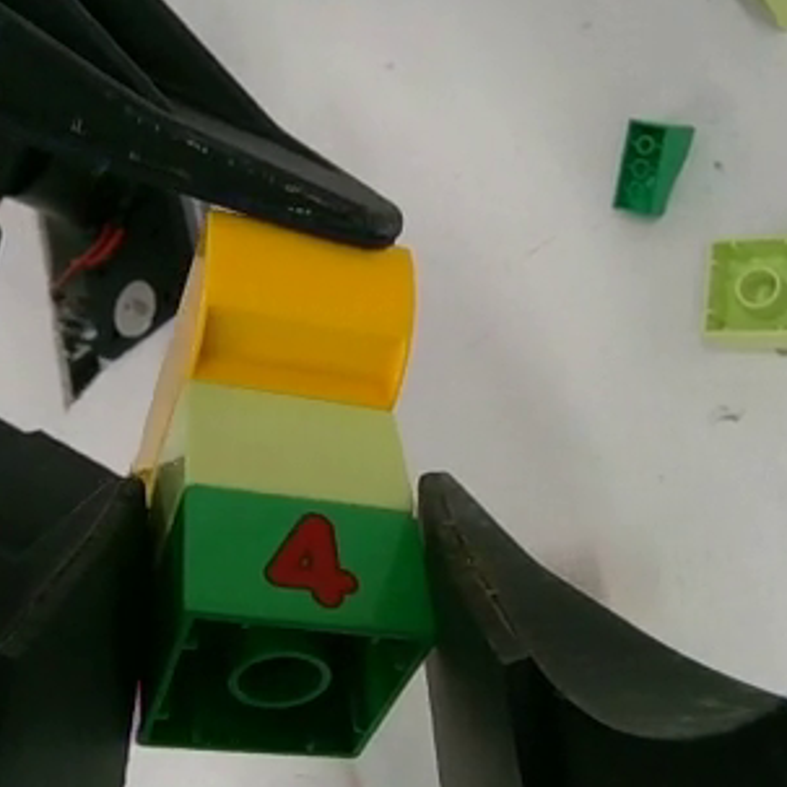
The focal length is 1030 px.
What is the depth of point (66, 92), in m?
0.14
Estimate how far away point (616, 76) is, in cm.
38.6
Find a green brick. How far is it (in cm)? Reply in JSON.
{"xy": [263, 668], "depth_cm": 13.8}
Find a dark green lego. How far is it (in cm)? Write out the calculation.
Position in the image: (658, 149)
Opposite edges: (644, 213), (661, 126)
Size in pixels = √((661 − 644)² + (213 − 126)²) = 89 px
True size ≈ 3.0 cm
Distance = focal length × true size ÷ size in pixels = 1030 × 3.0 ÷ 89 = 34.7 cm
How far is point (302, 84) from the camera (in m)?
0.50
